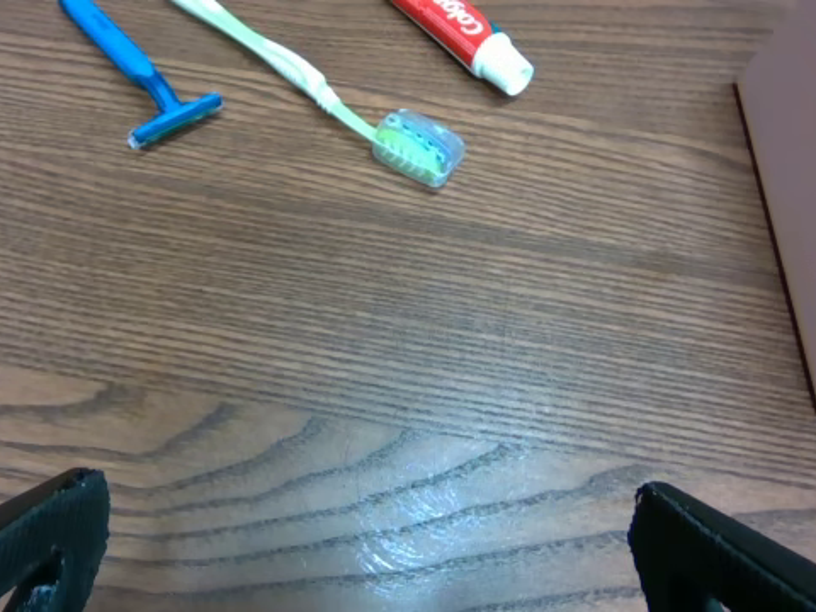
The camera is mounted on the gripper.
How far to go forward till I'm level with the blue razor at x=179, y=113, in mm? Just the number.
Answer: 170
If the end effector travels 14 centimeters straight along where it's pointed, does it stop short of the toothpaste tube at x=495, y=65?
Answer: yes
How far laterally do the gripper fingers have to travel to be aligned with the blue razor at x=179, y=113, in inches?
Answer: left: 3.1
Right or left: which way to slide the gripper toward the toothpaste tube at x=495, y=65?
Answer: right
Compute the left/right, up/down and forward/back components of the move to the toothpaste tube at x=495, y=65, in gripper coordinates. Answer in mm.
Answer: right: 60, up: 61, forward: 209
